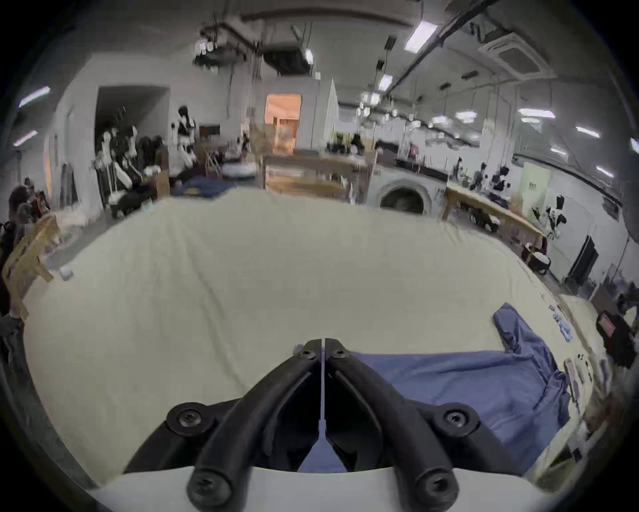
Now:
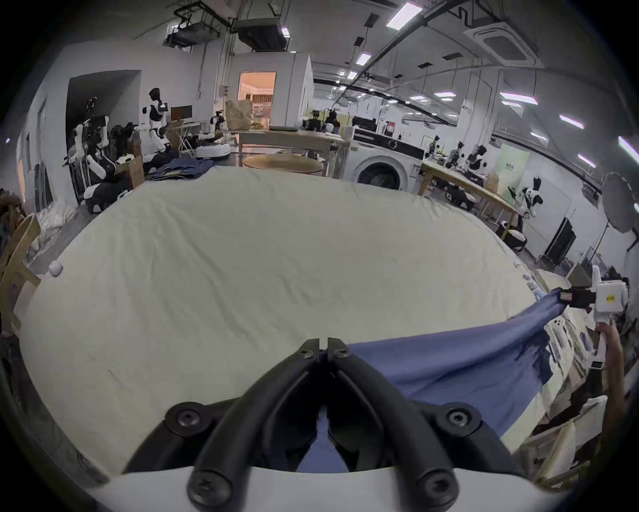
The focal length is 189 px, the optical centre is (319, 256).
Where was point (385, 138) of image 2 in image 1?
[409, 161]
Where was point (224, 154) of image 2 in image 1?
[250, 174]
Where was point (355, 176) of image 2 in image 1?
[378, 200]
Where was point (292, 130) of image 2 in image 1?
[315, 153]
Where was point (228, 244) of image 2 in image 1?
[232, 272]
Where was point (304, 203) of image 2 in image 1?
[320, 230]
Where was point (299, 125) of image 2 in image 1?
[323, 148]
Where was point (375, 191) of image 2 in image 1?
[394, 214]
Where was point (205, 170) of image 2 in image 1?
[223, 190]
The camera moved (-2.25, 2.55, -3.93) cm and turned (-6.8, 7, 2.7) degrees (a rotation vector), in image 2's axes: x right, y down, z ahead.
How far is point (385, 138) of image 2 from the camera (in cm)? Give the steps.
Match in image 1: (409, 161)
Lens distortion: too large to triangulate
Depth ≈ 112.3 cm
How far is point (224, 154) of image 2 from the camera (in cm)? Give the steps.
Match in image 1: (250, 174)
Lens distortion: too large to triangulate
Depth ≈ 299.5 cm
